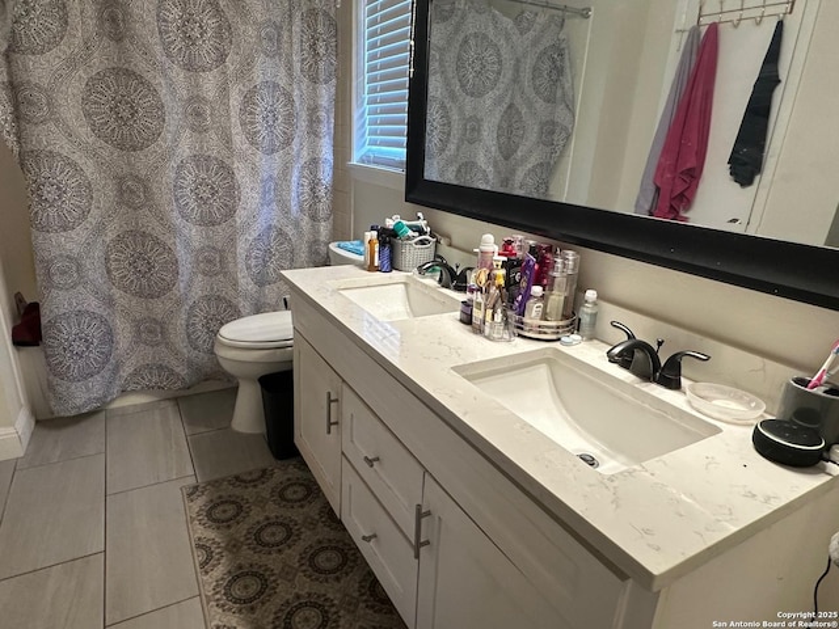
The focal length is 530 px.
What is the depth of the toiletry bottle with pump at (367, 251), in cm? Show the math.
Edges: (367, 231), (365, 267)
Actual span ~ 12.8 cm
Span in the image = sqrt((367 - 365)**2 + (267 - 231)**2) = 36 px
Distance from the camera = focal length * actual span / span in the image = 530 * 12.8 / 36 = 188.4 cm
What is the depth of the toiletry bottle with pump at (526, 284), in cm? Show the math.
Edges: (531, 254), (518, 315)
Actual span ~ 15.6 cm
Span in the image = sqrt((531 - 518)**2 + (315 - 254)**2) = 62 px
Distance from the camera = focal length * actual span / span in the image = 530 * 15.6 / 62 = 133.4 cm
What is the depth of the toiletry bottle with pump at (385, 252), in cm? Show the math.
Edges: (385, 227), (385, 272)
Actual span ~ 15.5 cm
Span in the image = 272 - 227 = 45 px
Distance from the camera = focal length * actual span / span in the image = 530 * 15.5 / 45 = 182.6 cm
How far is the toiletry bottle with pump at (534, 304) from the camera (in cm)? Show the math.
Edges: (536, 285), (532, 323)
Actual span ~ 9.2 cm
Span in the image = sqrt((536 - 532)**2 + (323 - 285)**2) = 38 px
Distance from the camera = focal length * actual span / span in the image = 530 * 9.2 / 38 = 128.3 cm
